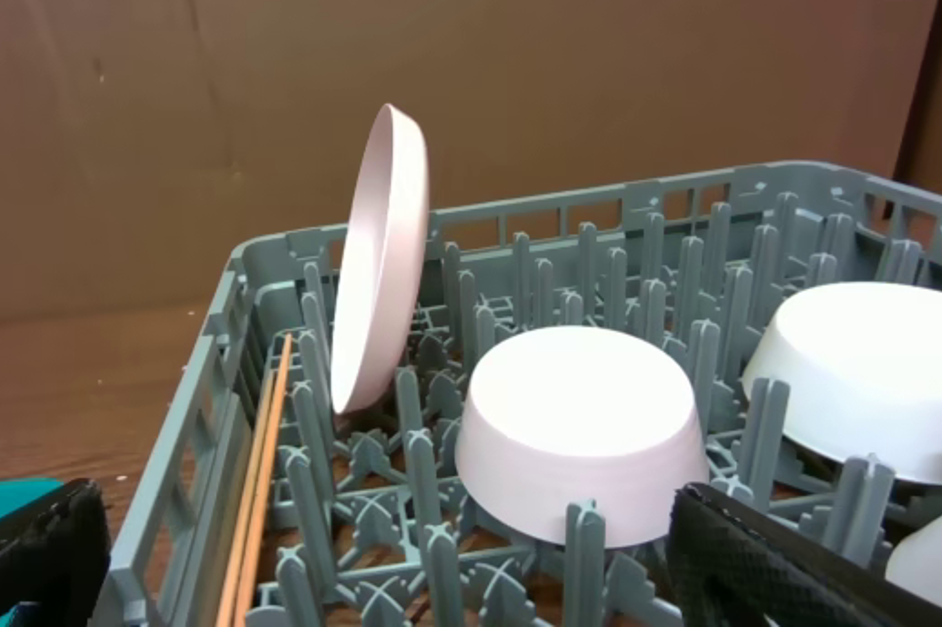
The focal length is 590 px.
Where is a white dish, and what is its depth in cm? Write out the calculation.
Location: (579, 433)
Edges: (459, 437), (701, 437)
Size in the image = 701 - 459 = 242 px
Physical size ≈ 10.4 cm
Depth = focal length · physical size / size in the image = 590 · 10.4 / 242 = 25.4 cm
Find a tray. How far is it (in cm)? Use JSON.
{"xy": [777, 229], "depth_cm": 46.2}
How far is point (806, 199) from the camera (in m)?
0.47
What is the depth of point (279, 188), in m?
0.59
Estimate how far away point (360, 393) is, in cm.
30.2
